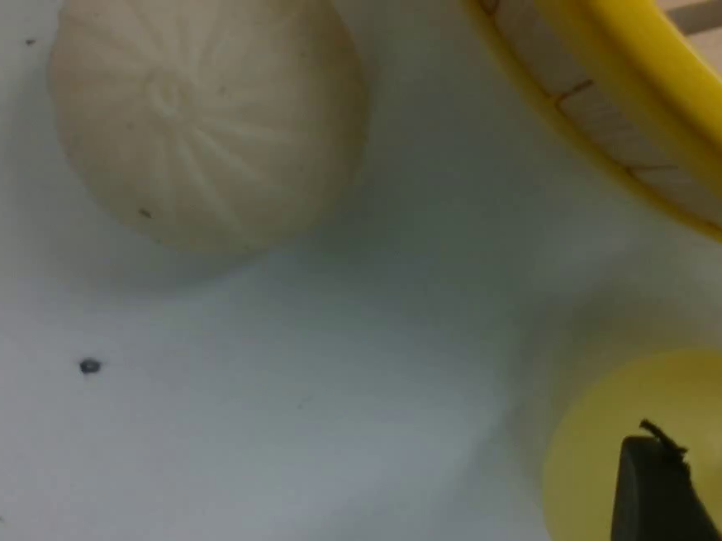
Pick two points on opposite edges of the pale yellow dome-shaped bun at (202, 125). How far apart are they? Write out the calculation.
Physical size ≈ 4.9 cm
Edges: (58, 125), (365, 125)
Size in the image = 365 - 58 = 307 px
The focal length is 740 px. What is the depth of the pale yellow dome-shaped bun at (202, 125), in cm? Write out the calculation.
Distance = focal length · physical size / size in the image = 740 · 4.9 / 307 = 11.8 cm
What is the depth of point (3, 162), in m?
0.148
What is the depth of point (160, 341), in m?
0.155
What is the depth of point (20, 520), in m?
0.160
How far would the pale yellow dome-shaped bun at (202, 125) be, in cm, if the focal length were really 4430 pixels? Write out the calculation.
Distance = focal length · physical size / size in the image = 4430 · 4.9 / 307 = 70.7 cm
